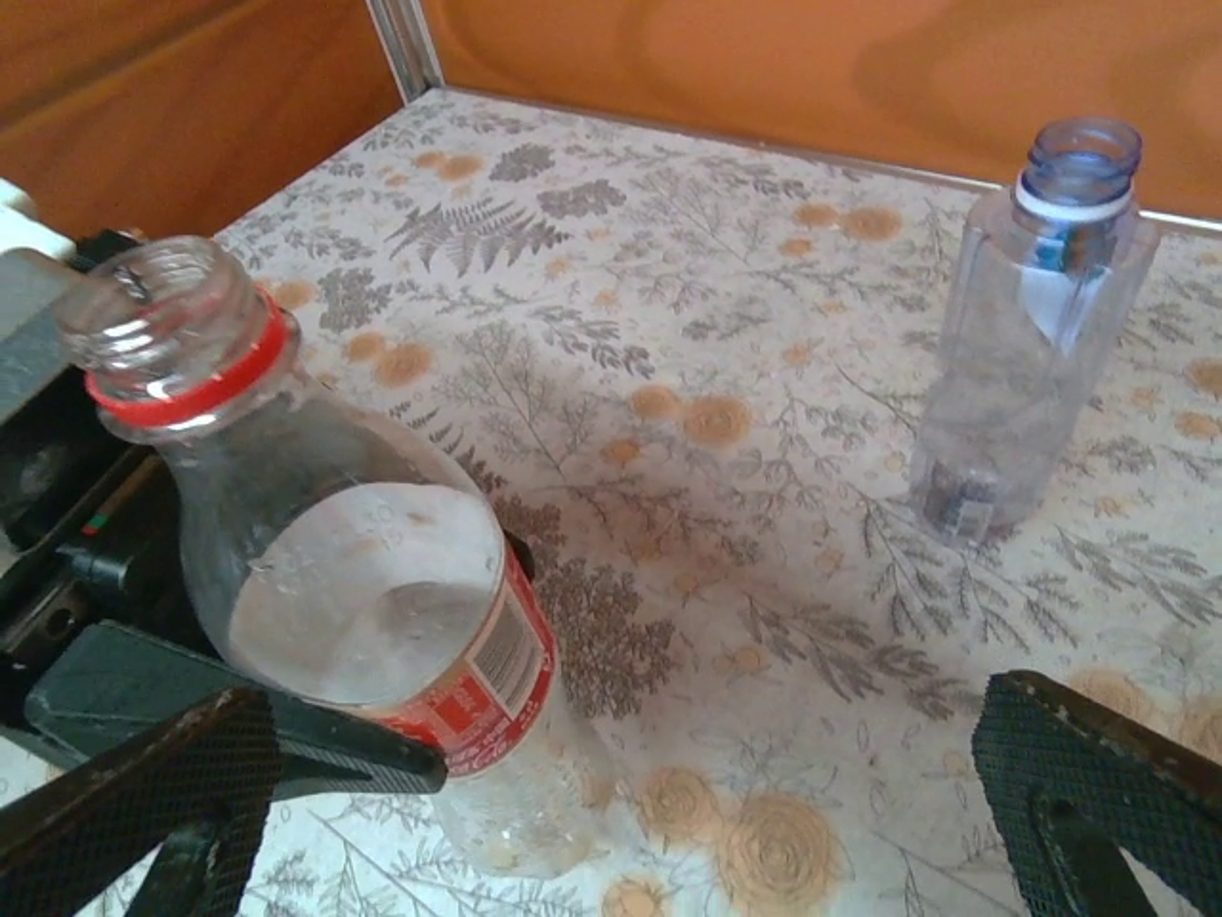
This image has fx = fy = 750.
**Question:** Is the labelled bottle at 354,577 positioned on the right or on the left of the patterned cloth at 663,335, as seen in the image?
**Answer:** Left.

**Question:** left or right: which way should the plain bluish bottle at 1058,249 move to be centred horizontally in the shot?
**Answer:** Left.

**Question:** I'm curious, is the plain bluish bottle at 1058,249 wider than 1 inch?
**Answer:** Yes.

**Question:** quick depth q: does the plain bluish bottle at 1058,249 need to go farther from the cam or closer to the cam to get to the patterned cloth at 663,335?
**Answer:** Farther.

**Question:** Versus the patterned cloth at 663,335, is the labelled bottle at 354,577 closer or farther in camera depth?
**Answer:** Closer.

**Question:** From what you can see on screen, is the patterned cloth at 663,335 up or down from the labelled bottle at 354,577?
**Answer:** Up.

